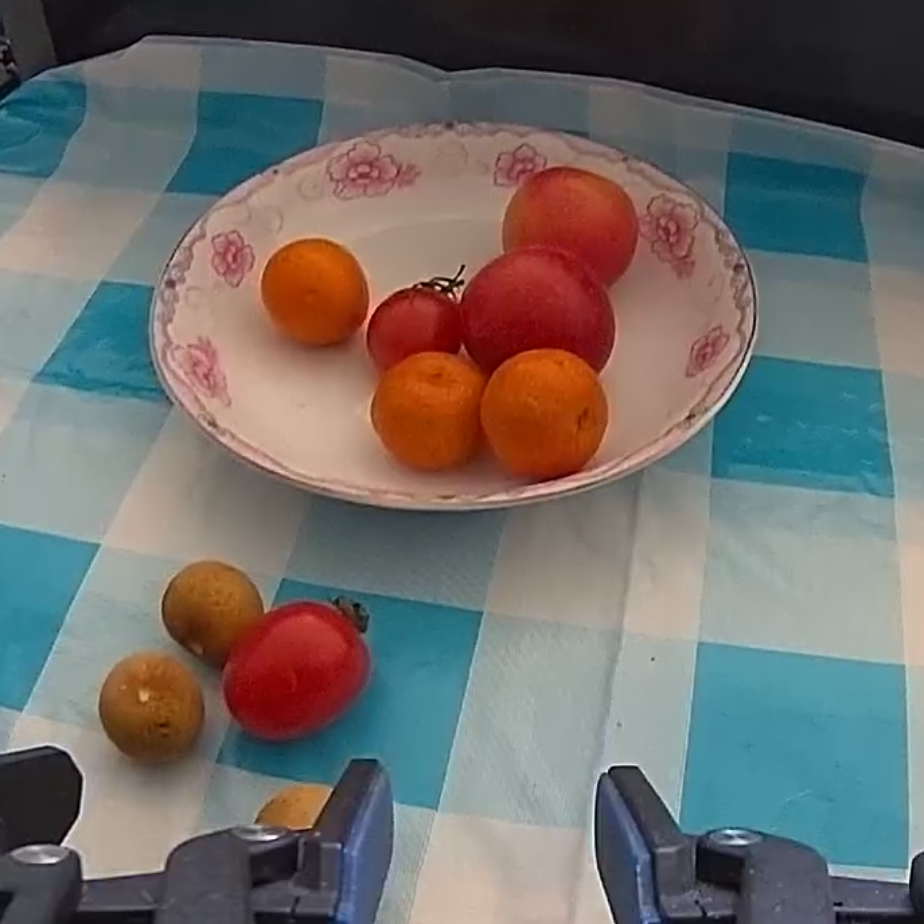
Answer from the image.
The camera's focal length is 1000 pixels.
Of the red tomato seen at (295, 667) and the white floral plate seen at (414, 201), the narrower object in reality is the red tomato.
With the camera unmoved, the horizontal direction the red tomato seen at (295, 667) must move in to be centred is right.
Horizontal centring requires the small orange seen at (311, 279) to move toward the right.
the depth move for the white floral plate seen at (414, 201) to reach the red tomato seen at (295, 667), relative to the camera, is closer
